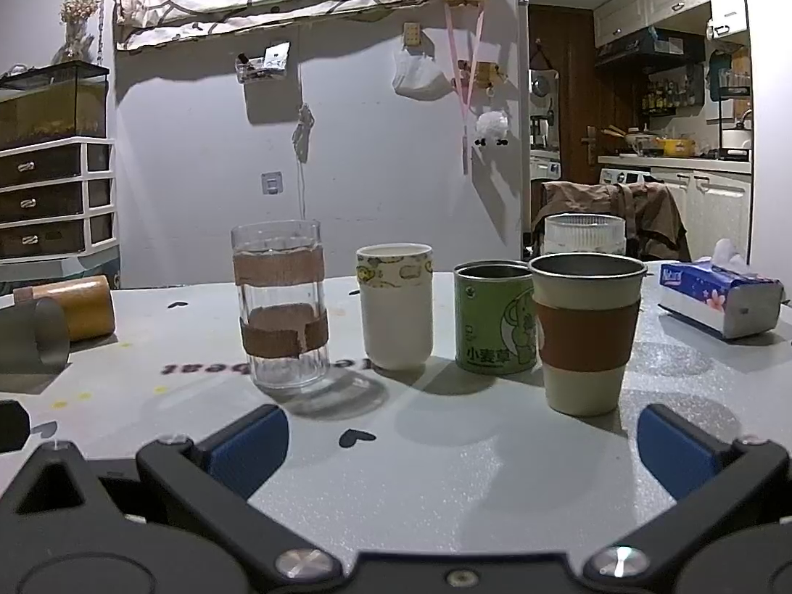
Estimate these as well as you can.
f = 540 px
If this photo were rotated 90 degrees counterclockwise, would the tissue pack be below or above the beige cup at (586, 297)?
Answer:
Above.
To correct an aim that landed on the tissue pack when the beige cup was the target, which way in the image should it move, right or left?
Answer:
Left.
